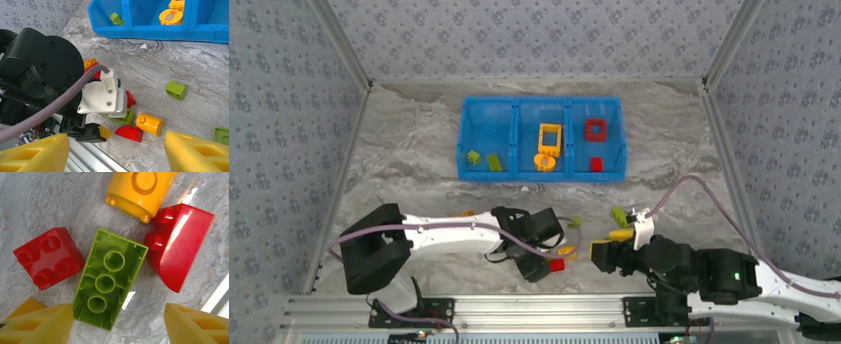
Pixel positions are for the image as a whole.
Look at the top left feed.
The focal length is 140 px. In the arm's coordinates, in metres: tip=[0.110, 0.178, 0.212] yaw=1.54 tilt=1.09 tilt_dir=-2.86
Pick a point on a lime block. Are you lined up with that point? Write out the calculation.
Lime block: at (176, 90)
Where the gripper would land if lowered vertically: (175, 159)
Error right in the picture ≈ 0.035 m
Error up in the picture ≈ 0.110 m
Picture right, in the arm's axes = (cos(yaw), sin(yaw)) = (cos(1.54), sin(1.54)) = (0.031, 1.000)
Picture up, in the arm's axes = (-sin(yaw), cos(yaw)) = (-1.000, 0.031)
Move = error right × picture right + error up × picture up = 0.035 × (0.031, 1.000) + 0.110 × (-1.000, 0.031) = (-0.109, 0.038) m
New position = tip + move = (0.110, 0.178) + (-0.109, 0.038) = (0.001, 0.216) m
Length of the move = √((-0.109)² + 0.038²) = 0.115 m
Lined up (within 0.02 m)? 0.115 ≥ 0.02, so no
